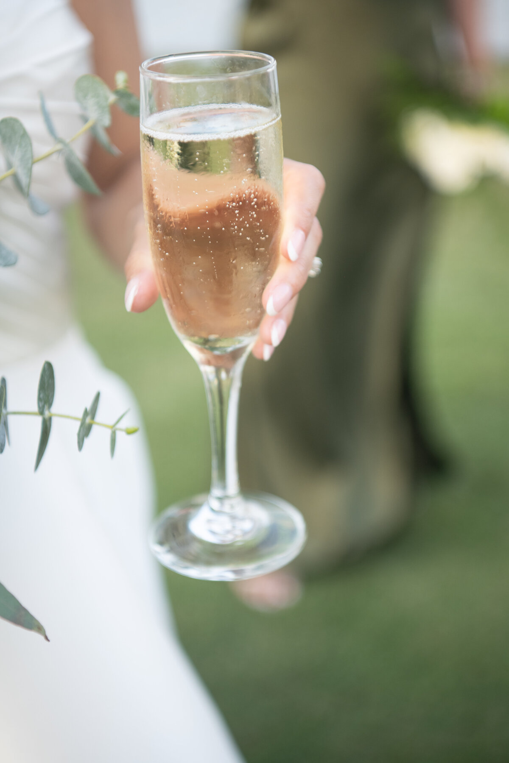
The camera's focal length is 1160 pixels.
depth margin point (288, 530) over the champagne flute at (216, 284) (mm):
77
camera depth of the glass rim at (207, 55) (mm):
396
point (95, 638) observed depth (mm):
495
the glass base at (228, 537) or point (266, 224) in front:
point (266, 224)
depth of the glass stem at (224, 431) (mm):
466
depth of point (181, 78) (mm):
387
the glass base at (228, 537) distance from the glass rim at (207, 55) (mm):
191
